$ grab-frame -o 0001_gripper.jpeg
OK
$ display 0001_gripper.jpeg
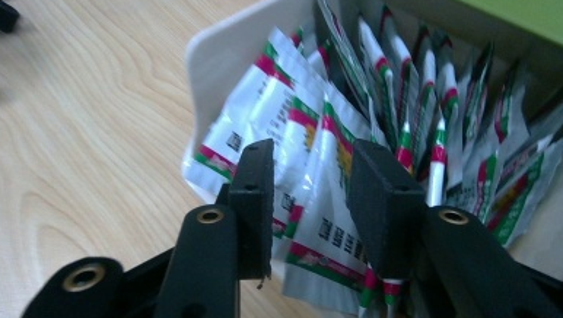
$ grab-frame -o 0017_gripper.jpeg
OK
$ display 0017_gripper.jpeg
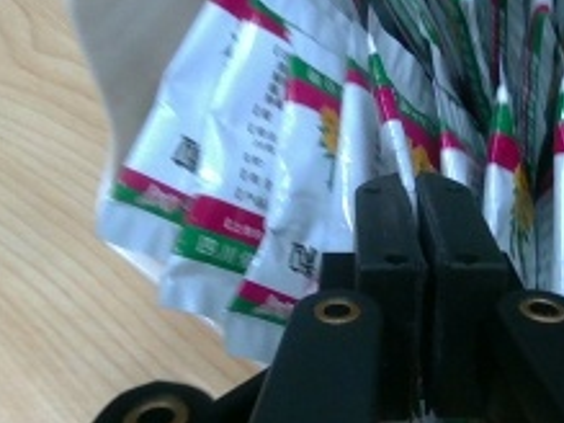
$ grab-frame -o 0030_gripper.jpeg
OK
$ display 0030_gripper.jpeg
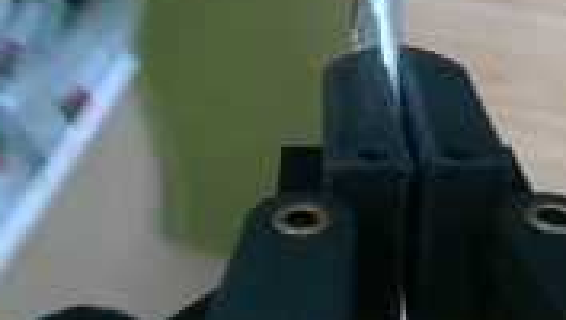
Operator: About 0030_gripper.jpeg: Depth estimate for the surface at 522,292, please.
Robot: 0.067 meters
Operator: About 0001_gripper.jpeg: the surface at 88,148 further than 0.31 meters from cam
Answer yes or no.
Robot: No
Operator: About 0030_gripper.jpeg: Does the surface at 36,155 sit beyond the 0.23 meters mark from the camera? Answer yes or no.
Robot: No
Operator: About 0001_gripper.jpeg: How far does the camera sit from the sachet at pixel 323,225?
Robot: 0.113 meters
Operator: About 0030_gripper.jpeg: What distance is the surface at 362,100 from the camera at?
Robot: 0.091 meters
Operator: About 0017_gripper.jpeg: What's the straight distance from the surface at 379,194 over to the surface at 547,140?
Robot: 0.046 meters
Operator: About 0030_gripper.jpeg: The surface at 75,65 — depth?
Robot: 0.159 meters
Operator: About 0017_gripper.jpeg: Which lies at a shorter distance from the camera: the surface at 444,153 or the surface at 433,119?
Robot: The surface at 444,153
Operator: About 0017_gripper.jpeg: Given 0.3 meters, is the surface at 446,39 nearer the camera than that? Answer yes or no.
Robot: Yes
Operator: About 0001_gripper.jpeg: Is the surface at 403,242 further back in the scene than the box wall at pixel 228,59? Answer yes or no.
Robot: No
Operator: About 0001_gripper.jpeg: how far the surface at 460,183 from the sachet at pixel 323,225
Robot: 0.056 meters
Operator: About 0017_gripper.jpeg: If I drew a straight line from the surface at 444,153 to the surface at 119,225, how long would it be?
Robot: 0.070 meters
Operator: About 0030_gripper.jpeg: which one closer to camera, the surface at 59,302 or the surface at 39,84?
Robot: The surface at 59,302
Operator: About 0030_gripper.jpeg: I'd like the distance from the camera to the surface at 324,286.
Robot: 0.064 meters
